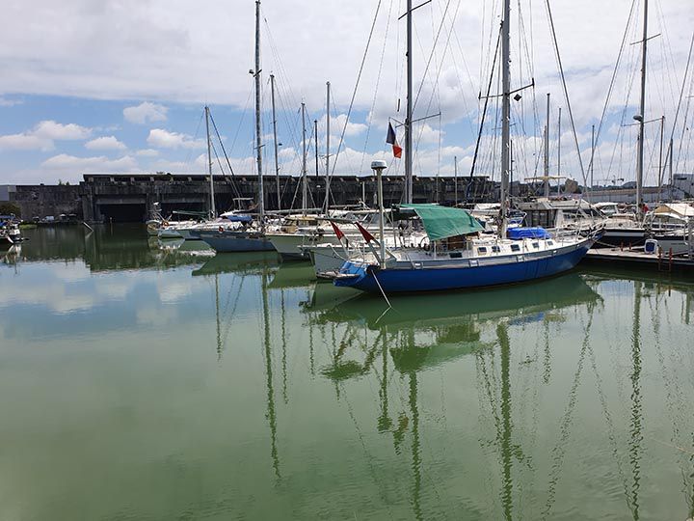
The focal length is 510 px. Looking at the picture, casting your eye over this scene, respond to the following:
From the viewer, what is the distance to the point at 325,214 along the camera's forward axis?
110 feet

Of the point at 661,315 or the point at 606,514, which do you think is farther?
the point at 661,315

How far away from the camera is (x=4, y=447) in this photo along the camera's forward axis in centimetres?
849

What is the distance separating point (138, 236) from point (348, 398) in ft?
160

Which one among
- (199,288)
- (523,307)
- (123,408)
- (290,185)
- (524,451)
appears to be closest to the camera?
(524,451)

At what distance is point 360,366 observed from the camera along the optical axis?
12586 mm

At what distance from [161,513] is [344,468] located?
101 inches

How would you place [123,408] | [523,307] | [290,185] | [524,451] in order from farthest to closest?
[290,185], [523,307], [123,408], [524,451]

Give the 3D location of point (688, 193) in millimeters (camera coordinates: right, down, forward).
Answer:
(35845, -7027, 53688)

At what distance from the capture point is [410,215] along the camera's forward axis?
2014cm

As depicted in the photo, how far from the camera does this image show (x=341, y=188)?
244 feet

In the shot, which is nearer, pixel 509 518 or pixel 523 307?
pixel 509 518

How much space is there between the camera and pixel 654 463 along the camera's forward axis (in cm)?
746

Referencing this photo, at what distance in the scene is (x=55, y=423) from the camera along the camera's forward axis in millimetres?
9406

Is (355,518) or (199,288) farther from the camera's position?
(199,288)

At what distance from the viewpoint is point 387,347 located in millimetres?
14008

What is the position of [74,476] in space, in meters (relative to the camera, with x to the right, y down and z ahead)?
(-4.02, 3.18, 7.55)

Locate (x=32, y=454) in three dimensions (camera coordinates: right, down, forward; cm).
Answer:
(-506, 312, 823)

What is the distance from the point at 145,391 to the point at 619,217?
34.1 metres

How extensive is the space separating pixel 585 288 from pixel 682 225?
12.1 m

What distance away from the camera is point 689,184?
5975 centimetres

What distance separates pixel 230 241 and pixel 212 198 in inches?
763

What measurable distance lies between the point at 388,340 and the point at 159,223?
44549 millimetres
